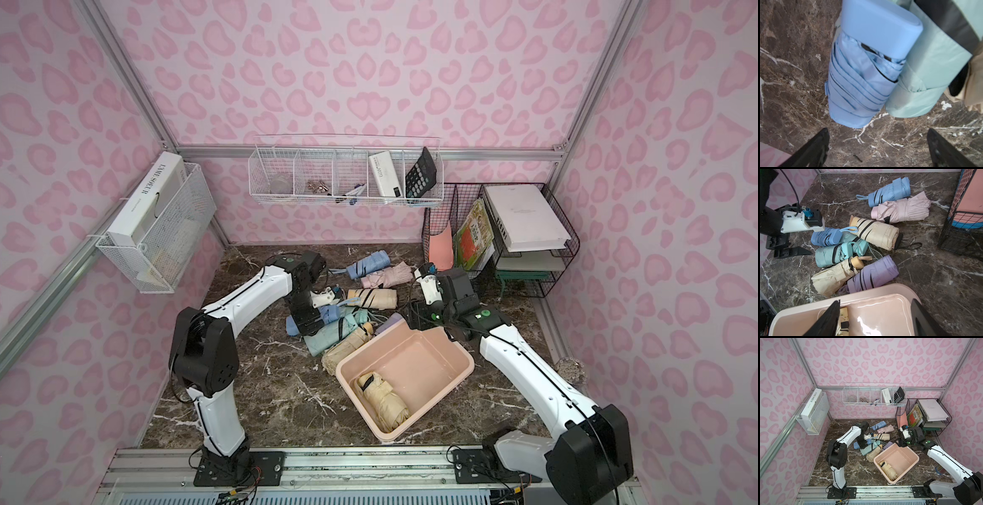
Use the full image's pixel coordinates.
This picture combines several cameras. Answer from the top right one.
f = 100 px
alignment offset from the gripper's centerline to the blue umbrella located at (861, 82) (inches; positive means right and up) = [-0.5, 1.7]
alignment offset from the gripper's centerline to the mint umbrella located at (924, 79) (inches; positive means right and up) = [1.7, 1.7]
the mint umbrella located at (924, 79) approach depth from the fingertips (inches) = 0.7
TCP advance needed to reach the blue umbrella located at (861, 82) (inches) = 0.5
